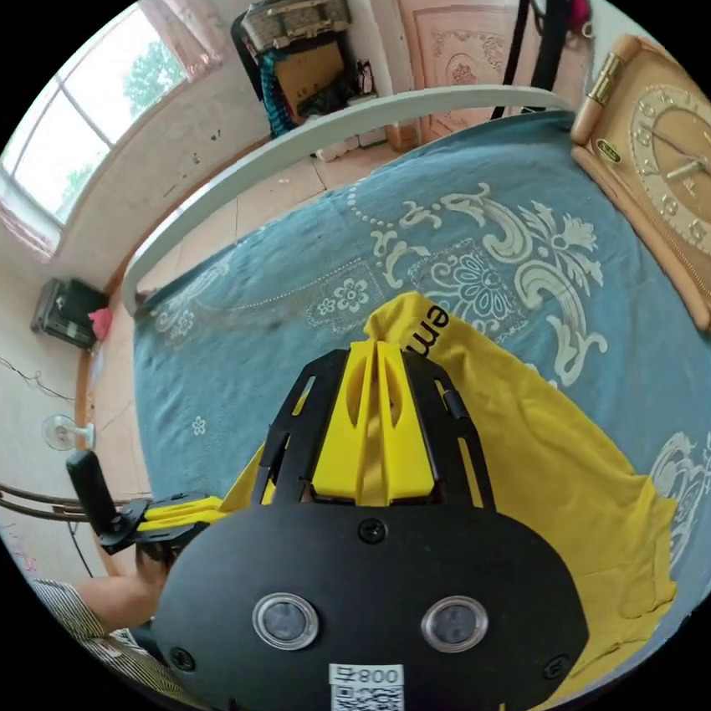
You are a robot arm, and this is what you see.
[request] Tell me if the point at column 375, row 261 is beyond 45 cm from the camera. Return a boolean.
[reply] False
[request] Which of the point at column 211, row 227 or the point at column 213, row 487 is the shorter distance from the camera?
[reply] The point at column 213, row 487
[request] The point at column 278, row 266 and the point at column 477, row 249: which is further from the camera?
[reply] The point at column 278, row 266
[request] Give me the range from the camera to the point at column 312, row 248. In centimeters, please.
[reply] 25.8 cm
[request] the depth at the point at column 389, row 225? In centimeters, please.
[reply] 23.6 cm
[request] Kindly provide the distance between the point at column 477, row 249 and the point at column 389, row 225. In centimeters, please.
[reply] 10.0 cm
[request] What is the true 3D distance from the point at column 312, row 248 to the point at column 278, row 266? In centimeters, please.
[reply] 4.7 cm
